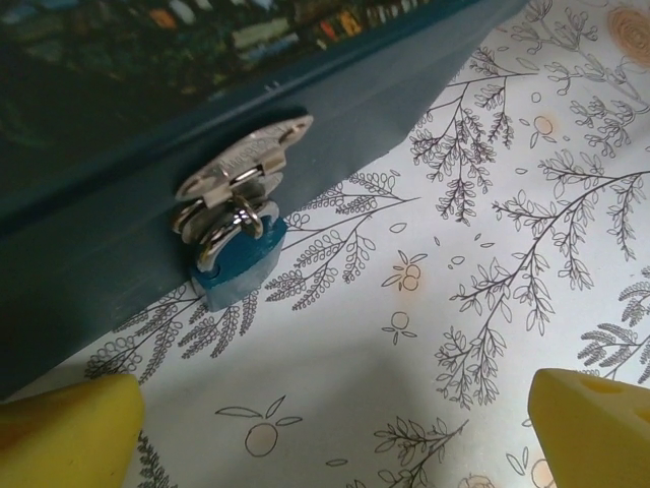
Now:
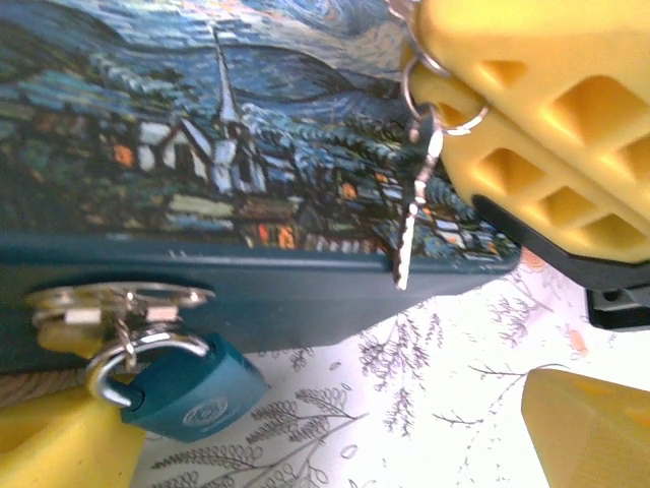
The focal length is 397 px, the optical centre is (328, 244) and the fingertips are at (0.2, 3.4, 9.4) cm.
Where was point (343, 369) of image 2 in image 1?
[393, 158]
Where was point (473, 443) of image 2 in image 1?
[543, 236]
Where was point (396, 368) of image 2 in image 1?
[452, 160]
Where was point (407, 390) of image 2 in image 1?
[465, 181]
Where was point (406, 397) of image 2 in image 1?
[464, 187]
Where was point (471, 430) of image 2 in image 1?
[542, 224]
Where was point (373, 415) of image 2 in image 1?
[424, 199]
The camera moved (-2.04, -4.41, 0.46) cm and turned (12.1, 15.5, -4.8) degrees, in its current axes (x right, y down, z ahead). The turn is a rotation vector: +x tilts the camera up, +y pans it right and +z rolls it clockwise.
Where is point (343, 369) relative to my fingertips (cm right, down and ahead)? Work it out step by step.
Same point in image 1: (393, 158)
Lens distortion: small
Without the rotation = (393, 158) rotated by (-12.1, -15.5, 4.8) degrees = (288, 245)
Parallax in y = 245 - 369 = -124 px
Pixels from centre = 245 - 244 = 1 px
Depth = (focal length * move down - pixels from centre * move ahead) / parallax = (397 * (-4.41) - 1 * 0.46) / (-124) = (-1750.77 - 0.46) / (-124) = -1751.23 / (-124) = 14.1 cm
Right of the camera = (x - centre x) * depth / focal length = (343 - 328) * 14.1 / 397 = 0.5 cm
Down from the camera = (y - centre y) * depth / focal length = (369 - 244) * 14.1 / 397 = 4.4 cm
Offset = (right, down, depth) - fingertips = (0.5, 4.4, 14.1) - (0.2, 3.4, 9.4) = (0.3, 1.0, 4.7) cm
Is that point where the fingertips would close? no
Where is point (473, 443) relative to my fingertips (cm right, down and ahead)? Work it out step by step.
Same point in image 1: (543, 236)
Lens distortion: small
Without the rotation = (543, 236) rotated by (-12.1, -15.5, 4.8) degrees = (419, 330)
Parallax in y = 330 - 443 = -113 px
Pixels from centre = 330 - 244 = 86 px
Depth = (focal length * move down - pixels from centre * move ahead) / parallax = (397 * (-4.41) - 86 * 0.46) / (-113) = (-1750.77 - 39.56) / (-113) = -1790.33 / (-113) = 15.8 cm
Right of the camera ≈ 5.9 cm
Down from the camera ≈ 8.0 cm
Offset = (right, down, depth) - fingertips = (5.9, 8.0, 15.8) - (0.2, 3.4, 9.4) = (5.7, 4.6, 6.4) cm
Is that point where the fingertips would close? no
